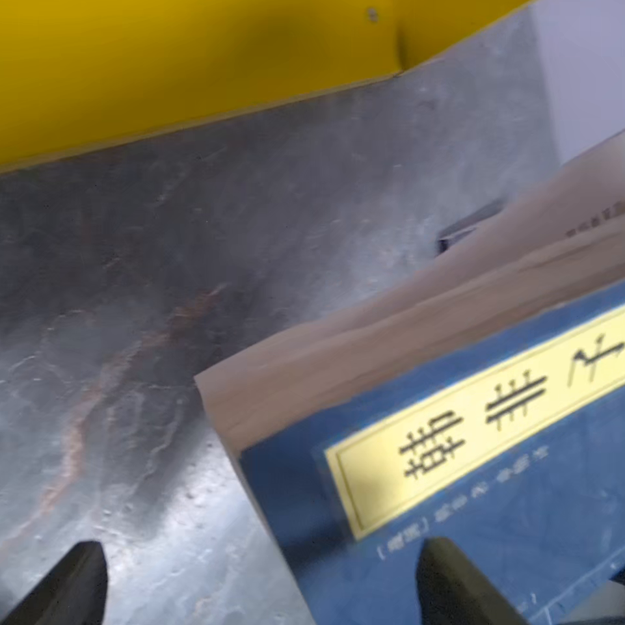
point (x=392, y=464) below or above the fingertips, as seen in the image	above
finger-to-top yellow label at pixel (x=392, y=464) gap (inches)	1.5
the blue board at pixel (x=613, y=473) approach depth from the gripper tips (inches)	1.4
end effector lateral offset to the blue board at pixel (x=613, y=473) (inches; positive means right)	+4.4
